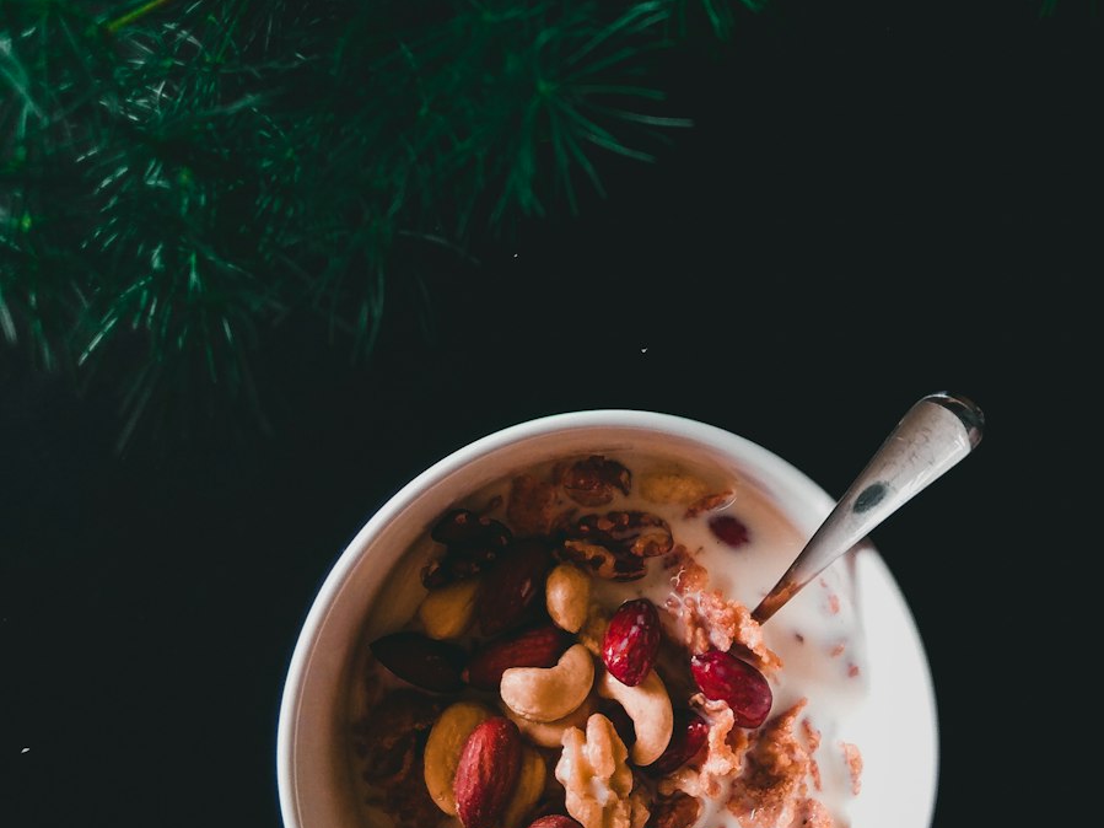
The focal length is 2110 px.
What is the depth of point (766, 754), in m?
0.39
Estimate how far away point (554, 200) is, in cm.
39.7
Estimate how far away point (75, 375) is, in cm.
40.2
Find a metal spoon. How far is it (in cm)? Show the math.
Pixel: (884, 487)
Edges: (755, 621), (970, 402)
Span in the image = √((970 - 755)² + (621 - 402)²) = 307 px
Actual span ≈ 5.3 cm
Depth = focal length · actual span / span in the image = 2110 · 5.3 / 307 = 36.4 cm
